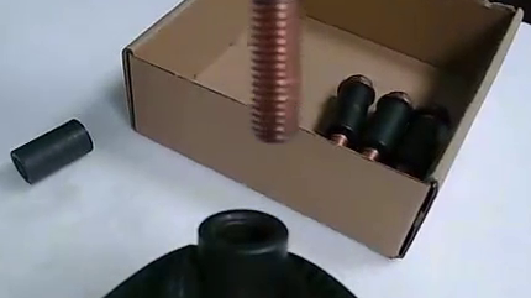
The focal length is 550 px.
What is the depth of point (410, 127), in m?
0.290
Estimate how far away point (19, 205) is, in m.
0.254
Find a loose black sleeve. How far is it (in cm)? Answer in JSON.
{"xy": [52, 149], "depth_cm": 26.4}
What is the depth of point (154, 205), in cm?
25.9
